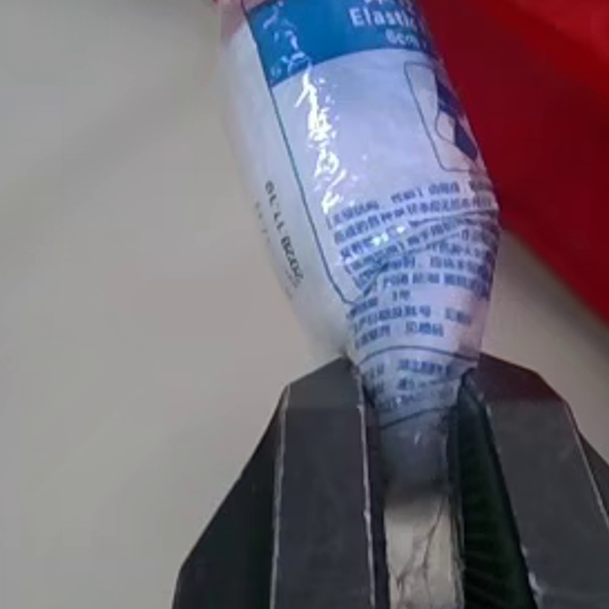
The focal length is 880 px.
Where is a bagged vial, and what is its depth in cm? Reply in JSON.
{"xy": [366, 181], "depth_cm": 9.2}
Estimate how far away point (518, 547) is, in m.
0.064
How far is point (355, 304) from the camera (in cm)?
9.1
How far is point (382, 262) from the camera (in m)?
0.090
